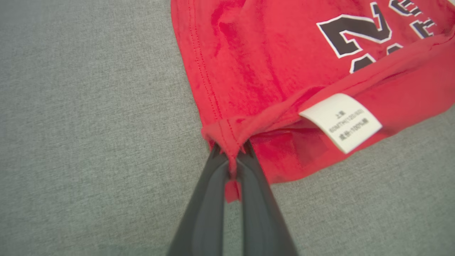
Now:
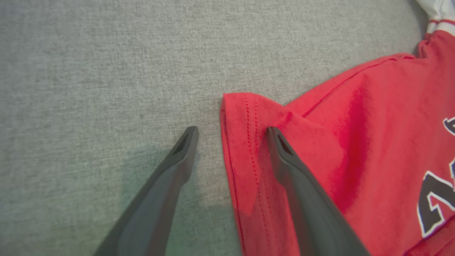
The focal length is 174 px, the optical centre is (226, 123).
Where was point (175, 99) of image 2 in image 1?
[170, 72]
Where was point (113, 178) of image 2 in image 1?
[136, 121]
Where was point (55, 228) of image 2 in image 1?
[104, 152]
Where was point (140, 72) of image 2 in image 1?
[148, 60]
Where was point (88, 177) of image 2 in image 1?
[122, 122]
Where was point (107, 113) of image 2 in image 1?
[131, 86]
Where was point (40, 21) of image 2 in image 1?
[92, 43]
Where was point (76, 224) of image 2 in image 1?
[116, 149]
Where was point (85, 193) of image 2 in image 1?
[120, 131]
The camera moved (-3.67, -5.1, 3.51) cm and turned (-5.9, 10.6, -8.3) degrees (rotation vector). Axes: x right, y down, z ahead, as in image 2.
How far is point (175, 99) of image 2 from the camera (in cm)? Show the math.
Same point in image 1: (170, 72)
Lens distortion: small
With the camera's turn undone = (170, 72) rotated by (5.9, -10.6, 8.3) degrees = (139, 36)
Shift in y = 36 - 99 = -63 px
Pixels from centre = 36 - 123 = -87 px
Depth = (focal length * move down - pixels from centre * move ahead) / shift = (174 * (-5.1) - (-87) * 3.51) / (-63) = (-887.4 - (-305.37)) / (-63) = -582.03 / (-63) = 9.2 cm
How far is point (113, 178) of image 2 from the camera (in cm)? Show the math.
Same point in image 1: (136, 121)
Lens distortion: small
With the camera's turn undone = (136, 121) rotated by (5.9, -10.6, 8.3) degrees = (92, 84)
Shift in y = 84 - 178 = -94 px
Pixels from centre = 84 - 123 = -39 px
Depth = (focal length * move down - pixels from centre * move ahead) / shift = (174 * (-5.1) - (-39) * 3.51) / (-94) = (-887.4 - (-136.89)) / (-94) = -750.51 / (-94) = 8.0 cm
